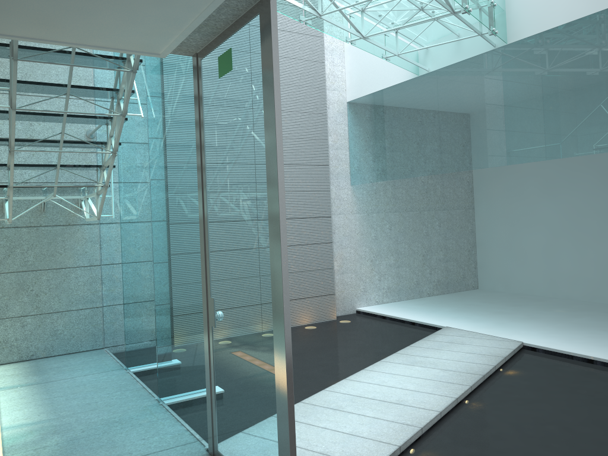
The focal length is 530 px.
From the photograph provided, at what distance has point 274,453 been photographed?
208 centimetres

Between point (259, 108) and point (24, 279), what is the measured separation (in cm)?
372

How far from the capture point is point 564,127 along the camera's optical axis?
4.26 meters

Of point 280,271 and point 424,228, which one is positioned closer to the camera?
point 280,271

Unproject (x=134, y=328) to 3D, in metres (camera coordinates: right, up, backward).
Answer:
(-1.29, -0.90, -4.02)

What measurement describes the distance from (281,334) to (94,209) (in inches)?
119

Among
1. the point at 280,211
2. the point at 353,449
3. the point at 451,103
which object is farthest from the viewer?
the point at 451,103

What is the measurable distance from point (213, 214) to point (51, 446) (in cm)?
160

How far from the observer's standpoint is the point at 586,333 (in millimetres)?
4840

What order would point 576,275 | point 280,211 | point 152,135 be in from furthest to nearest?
point 576,275 > point 152,135 > point 280,211

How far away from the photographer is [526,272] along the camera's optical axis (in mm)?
7214

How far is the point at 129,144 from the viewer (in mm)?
3974

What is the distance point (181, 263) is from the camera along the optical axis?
3005mm

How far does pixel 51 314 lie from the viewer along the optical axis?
488 centimetres

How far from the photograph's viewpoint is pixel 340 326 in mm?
5919

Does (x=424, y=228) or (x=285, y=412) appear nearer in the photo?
(x=285, y=412)

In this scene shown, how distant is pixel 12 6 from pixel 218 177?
105cm

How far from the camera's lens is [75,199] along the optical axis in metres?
5.02

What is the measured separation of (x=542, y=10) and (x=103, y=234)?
14.3 ft

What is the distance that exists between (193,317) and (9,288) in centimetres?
276

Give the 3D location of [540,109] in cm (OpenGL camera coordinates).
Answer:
(200, 84, -444)

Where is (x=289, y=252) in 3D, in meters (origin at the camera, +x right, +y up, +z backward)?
(-0.17, -0.48, -6.03)

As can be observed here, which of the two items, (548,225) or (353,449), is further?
(548,225)
